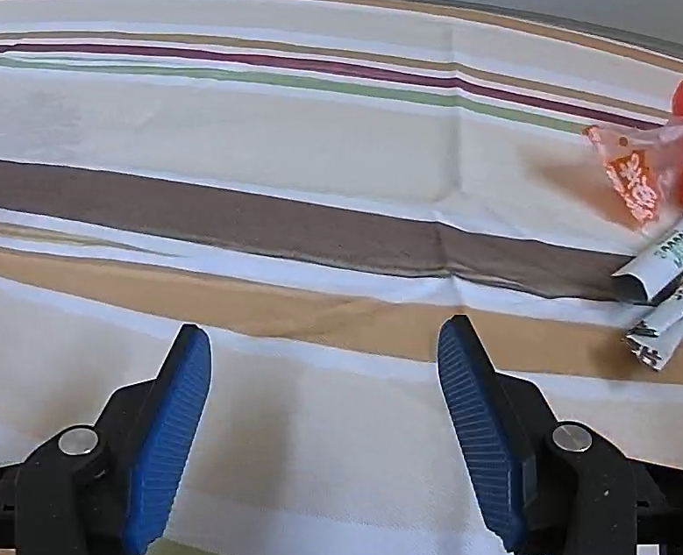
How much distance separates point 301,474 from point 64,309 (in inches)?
4.01

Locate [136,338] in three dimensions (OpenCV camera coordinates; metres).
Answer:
(-0.068, 0.022, 0.172)

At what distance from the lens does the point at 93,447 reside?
7.7 cm

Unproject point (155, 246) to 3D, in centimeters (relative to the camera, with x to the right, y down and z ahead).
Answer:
(-7.1, -1.1, 19.7)

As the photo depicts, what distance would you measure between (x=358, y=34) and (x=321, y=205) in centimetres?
16.5

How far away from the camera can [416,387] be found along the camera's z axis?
0.168 metres

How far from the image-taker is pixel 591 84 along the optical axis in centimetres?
30.5

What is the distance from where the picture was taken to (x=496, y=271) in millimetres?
200

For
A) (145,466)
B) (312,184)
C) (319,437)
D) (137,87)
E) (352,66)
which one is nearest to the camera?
(145,466)

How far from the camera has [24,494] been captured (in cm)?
6.4

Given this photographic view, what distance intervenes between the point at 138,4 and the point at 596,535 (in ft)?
1.366

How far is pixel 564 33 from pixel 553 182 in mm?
195

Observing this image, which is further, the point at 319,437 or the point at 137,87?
the point at 137,87

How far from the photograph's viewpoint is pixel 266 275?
0.633 feet

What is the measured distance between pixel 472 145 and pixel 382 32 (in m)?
0.130

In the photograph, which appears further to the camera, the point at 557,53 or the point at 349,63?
the point at 557,53

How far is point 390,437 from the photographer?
0.514 feet

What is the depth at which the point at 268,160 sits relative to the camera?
0.235 m

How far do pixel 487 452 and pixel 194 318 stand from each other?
0.390 ft

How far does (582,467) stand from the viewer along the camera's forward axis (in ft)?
0.243

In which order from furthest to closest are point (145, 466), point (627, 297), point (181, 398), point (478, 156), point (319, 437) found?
point (478, 156), point (627, 297), point (319, 437), point (181, 398), point (145, 466)

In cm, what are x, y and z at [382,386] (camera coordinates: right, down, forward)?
(1.3, 3.5, 16.8)

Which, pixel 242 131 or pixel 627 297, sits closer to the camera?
pixel 627 297
